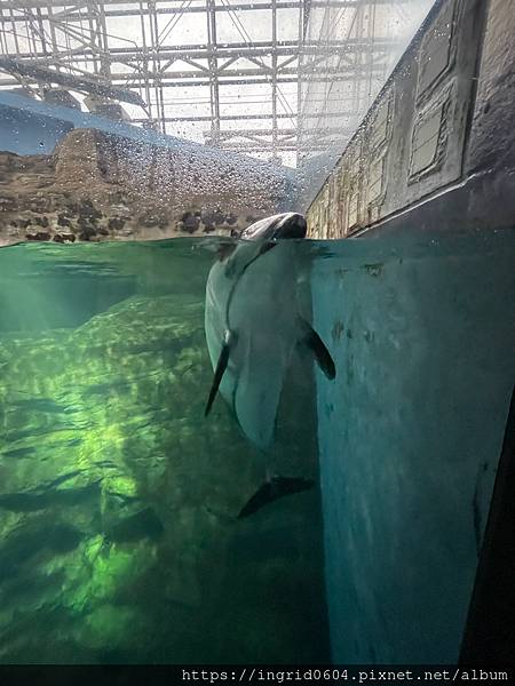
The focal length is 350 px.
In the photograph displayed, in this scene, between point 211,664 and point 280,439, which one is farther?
point 280,439

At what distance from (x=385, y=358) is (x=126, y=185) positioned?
2.97 metres

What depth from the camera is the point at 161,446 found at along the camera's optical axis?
604 centimetres

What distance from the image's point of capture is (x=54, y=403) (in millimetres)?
6836

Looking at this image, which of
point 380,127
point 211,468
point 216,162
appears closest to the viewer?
point 380,127

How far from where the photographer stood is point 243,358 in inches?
138

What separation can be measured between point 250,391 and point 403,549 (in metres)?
2.00

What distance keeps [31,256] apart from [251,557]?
21.1ft

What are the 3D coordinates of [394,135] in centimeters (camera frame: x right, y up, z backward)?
(81, 123, -206)

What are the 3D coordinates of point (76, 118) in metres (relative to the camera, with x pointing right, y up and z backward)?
(-1.73, 2.14, -3.33)

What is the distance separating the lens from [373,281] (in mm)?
2910

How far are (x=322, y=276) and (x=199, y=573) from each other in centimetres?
427

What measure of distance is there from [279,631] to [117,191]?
4949 millimetres

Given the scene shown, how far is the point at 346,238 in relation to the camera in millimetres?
3354

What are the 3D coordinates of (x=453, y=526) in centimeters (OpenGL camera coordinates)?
(76, -71, -135)

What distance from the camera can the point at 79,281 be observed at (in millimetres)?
9828

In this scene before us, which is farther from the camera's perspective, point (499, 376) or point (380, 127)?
point (380, 127)

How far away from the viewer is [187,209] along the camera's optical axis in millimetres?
3992

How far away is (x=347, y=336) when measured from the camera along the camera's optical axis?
3639mm

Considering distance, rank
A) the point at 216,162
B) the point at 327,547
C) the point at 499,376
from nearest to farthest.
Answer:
the point at 499,376, the point at 216,162, the point at 327,547

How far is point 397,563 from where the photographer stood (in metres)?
1.94

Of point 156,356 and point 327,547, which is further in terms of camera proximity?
point 156,356

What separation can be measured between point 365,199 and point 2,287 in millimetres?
11109
